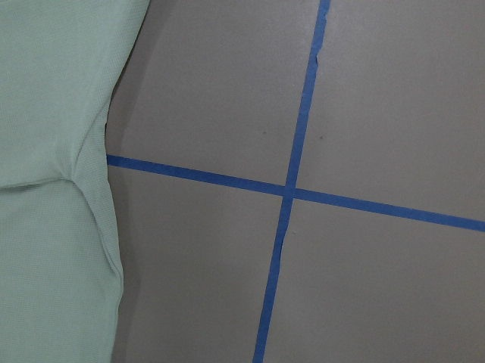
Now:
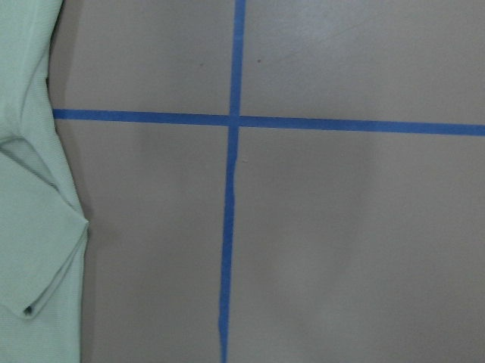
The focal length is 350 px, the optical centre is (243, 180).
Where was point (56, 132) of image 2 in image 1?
[108, 180]
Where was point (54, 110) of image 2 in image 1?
[109, 156]
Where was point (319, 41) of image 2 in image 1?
[380, 127]
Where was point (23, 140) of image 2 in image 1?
[71, 182]
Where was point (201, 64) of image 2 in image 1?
[264, 132]
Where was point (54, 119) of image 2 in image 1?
[108, 166]
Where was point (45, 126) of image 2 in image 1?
[100, 174]
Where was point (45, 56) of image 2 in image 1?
[108, 102]
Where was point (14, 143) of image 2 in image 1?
[60, 184]
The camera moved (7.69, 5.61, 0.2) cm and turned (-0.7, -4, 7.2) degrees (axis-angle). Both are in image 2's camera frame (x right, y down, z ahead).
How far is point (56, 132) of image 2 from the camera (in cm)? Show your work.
In image 1: (108, 180)
Lens distortion: small
Without the rotation = (108, 180) rotated by (0.7, 4, -7.2) degrees = (136, 191)
Disparity in x = 136 - 56 = 80 px
Pixels from centre = 136 - 243 = -107 px
Depth = (focal length × move right - pixels from centre × move ahead) / disparity = (350 × 7.69 - (-107) × 0.2) / 80 = (2691.5 - (-21.4)) / 80 = 2712.9 / 80 = 33.9 cm
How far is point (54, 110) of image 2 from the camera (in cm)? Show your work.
In image 1: (109, 156)
Lens distortion: small
Without the rotation = (109, 156) rotated by (0.7, 4, -7.2) degrees = (134, 167)
Disparity in x = 134 - 54 = 80 px
Pixels from centre = 134 - 243 = -109 px
Depth = (focal length × move right - pixels from centre × move ahead) / disparity = (350 × 7.69 - (-109) × 0.2) / 80 = (2691.5 - (-21.8)) / 80 = 2713.3 / 80 = 33.9 cm
